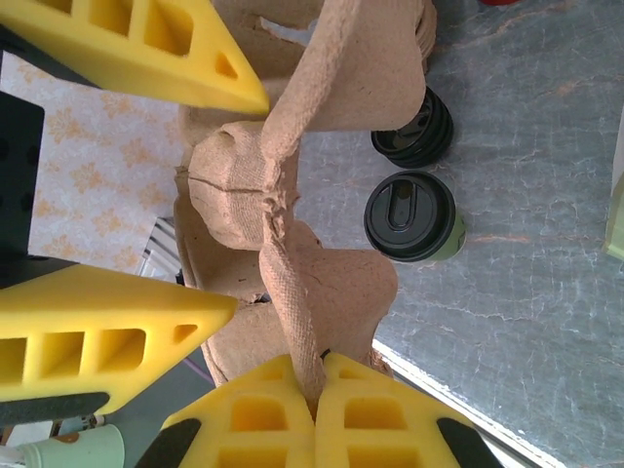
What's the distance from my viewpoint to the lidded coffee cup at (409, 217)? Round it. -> Approx. 35 centimeters
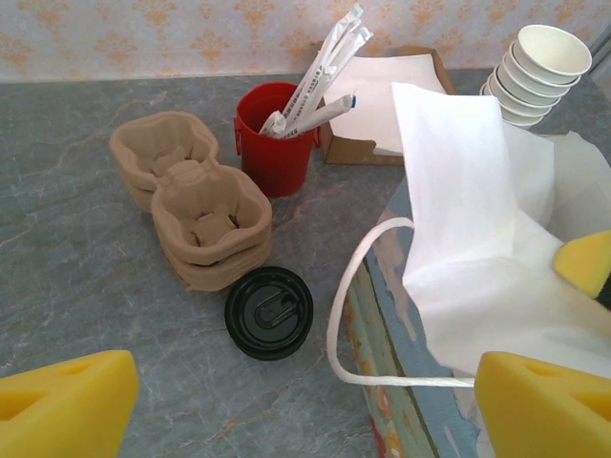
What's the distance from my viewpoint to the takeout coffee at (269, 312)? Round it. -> Approx. 39 centimeters
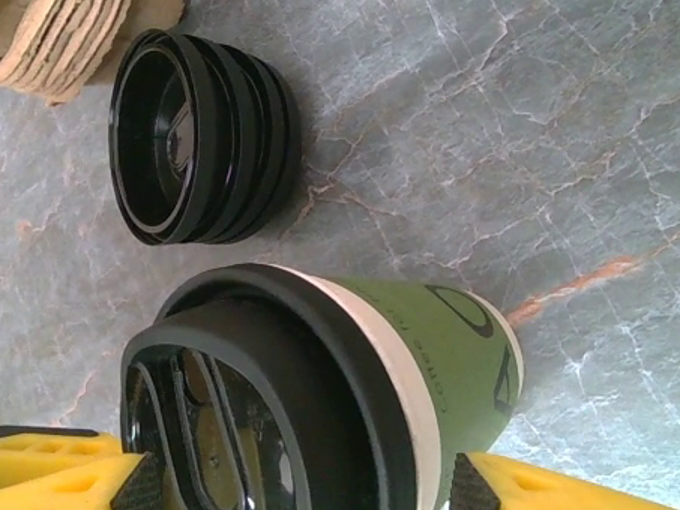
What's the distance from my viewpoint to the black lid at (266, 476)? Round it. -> Approx. 13 centimeters
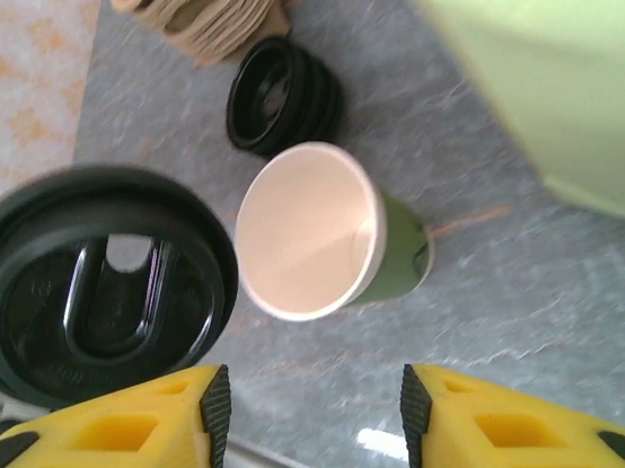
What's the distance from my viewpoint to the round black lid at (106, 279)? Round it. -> Approx. 14 centimeters
